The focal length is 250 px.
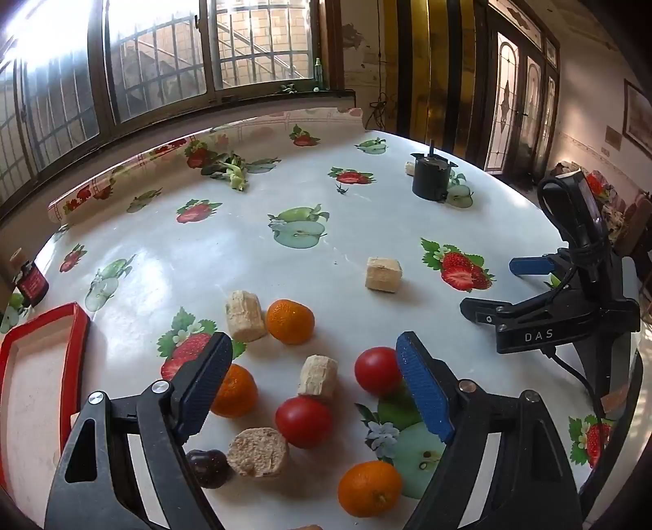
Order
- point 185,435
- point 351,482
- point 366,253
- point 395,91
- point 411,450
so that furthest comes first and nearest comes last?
point 395,91
point 366,253
point 411,450
point 351,482
point 185,435

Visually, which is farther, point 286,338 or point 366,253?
point 366,253

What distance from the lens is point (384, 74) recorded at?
3.673 ft

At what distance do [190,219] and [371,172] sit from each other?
0.319 metres

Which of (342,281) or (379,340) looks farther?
(342,281)

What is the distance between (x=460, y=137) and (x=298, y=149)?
4.057 feet

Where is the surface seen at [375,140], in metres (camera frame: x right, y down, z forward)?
(0.154, -0.316, 0.555)

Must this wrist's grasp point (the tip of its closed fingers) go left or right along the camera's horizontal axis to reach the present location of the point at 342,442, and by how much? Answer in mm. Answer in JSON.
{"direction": "right", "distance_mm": 18}

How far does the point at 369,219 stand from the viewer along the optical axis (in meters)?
0.305

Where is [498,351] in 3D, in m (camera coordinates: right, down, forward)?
(0.134, 0.061, 0.138)

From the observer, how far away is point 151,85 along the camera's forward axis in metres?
0.902

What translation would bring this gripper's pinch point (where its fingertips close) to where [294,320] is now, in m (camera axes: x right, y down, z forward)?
(-0.013, 0.001, 0.039)

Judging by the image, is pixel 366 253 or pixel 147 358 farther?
pixel 366 253

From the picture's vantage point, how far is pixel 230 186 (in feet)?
1.346

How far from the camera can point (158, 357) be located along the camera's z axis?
6.72 inches

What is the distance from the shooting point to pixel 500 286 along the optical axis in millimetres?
208

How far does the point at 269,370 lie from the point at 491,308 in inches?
6.85

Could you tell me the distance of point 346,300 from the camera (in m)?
0.213

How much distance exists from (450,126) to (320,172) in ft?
3.928

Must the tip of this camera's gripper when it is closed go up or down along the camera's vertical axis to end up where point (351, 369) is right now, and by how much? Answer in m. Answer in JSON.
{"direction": "down", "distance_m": 0.037}

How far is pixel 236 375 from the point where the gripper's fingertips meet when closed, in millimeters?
55

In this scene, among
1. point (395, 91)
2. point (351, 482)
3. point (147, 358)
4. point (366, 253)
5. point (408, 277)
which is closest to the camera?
point (351, 482)

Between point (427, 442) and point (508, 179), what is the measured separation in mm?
3264

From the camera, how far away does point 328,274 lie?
0.236 m

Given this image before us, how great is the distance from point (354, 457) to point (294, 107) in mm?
1403

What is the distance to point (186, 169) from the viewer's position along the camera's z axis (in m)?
0.499

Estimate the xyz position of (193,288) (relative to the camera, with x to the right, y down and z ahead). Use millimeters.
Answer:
(-119, 21, 229)
